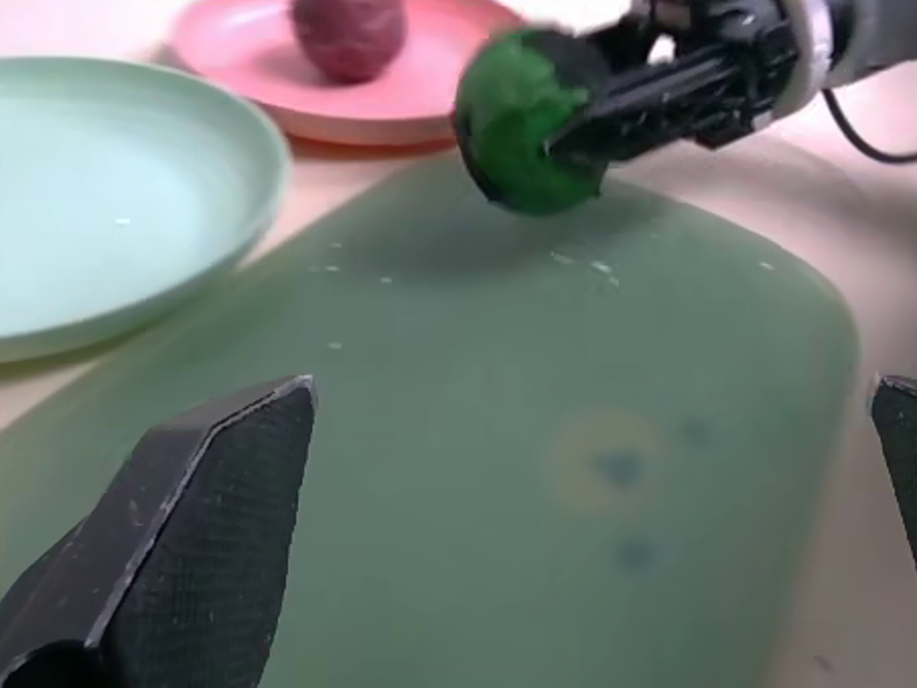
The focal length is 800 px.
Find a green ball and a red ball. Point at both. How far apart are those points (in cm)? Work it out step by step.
Green ball: pixel (532, 76), depth ~ 25.7 cm
Red ball: pixel (347, 15), depth ~ 38.8 cm
Difference in the image plane ~ 11.4 cm
Depth difference = 38.8 - 25.7 = 13.1 cm
Straight-line distance = sqrt(difference in the image plane**2 + depth difference**2) = sqrt(11.4**2 + 13.1**2) = 17.4 cm
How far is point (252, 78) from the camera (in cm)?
40.8
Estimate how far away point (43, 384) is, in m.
0.243
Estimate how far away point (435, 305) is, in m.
0.289
